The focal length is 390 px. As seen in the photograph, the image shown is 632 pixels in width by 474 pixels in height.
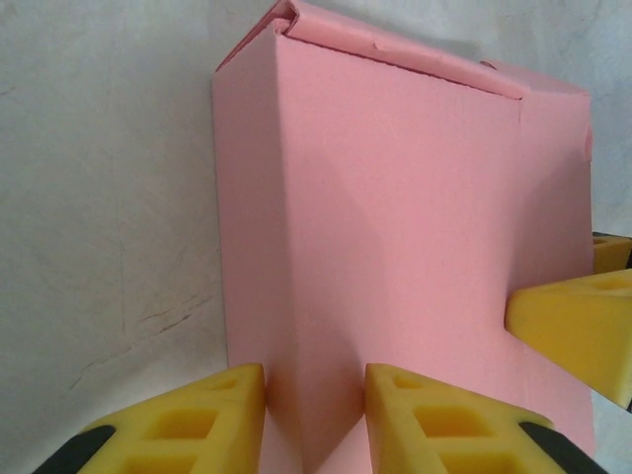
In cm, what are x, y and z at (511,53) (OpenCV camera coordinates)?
(11.1, -10.2, 21.1)

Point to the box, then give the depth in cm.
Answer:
(396, 217), 10.0 cm

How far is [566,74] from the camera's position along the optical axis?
0.255m

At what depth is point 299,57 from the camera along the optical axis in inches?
3.23

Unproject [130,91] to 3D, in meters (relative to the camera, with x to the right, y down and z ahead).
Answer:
(-0.046, -0.038, 0.098)

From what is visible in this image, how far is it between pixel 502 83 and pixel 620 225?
0.929 ft

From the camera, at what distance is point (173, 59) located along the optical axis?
104 mm

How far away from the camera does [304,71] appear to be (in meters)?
0.083

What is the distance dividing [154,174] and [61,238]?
0.027m

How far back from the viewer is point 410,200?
0.338 feet

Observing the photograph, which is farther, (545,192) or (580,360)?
(545,192)

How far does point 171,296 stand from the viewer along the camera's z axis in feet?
0.344

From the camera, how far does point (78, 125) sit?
92mm

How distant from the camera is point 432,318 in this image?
0.358ft

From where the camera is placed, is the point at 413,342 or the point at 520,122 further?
the point at 520,122

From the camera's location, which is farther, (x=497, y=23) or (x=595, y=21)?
(x=595, y=21)

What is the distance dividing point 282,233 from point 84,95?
0.060 m

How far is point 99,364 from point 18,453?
0.076 ft
